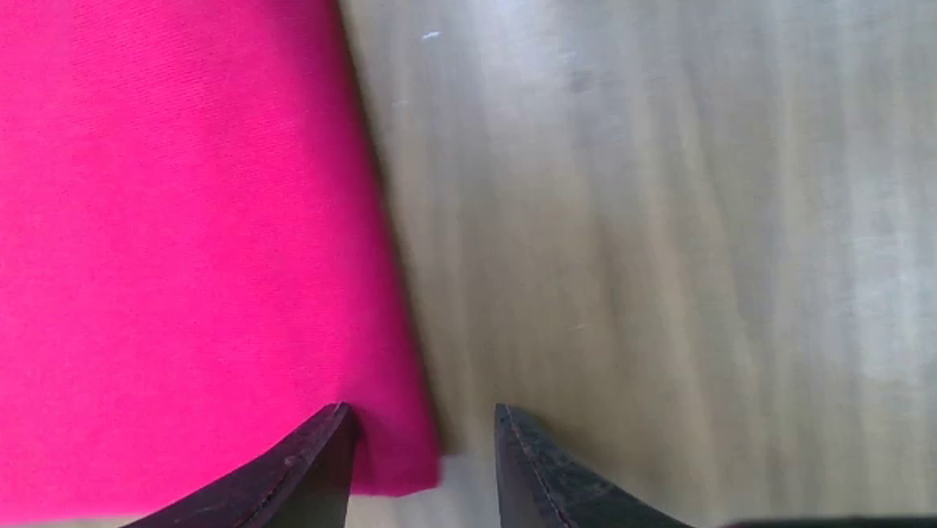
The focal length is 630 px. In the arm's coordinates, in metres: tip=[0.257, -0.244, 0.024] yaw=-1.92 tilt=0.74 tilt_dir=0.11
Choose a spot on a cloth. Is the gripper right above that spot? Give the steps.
Cloth: at (163, 274)
Going straight down, the gripper lands at: (426, 413)
Gap right in the image ≈ -0.066 m
Gap up in the image ≈ 0.032 m
Image right, in the arm's axes = (cos(yaw), sin(yaw)) = (cos(-1.92), sin(-1.92)) = (-0.342, -0.940)
Image up, in the arm's axes = (-sin(yaw), cos(yaw)) = (0.940, -0.342)
Move = gap right * image right + gap up * image up = -0.066 * (-0.342, -0.940) + 0.032 * (0.940, -0.342) = (0.053, 0.051) m
Target = tip + move = (0.257, -0.244) + (0.053, 0.051) = (0.310, -0.193) m
Length of the move = sqrt(0.053^2 + 0.051^2) = 0.074 m
Lined up (within 0.02 m)? 0.074 >= 0.02, so no
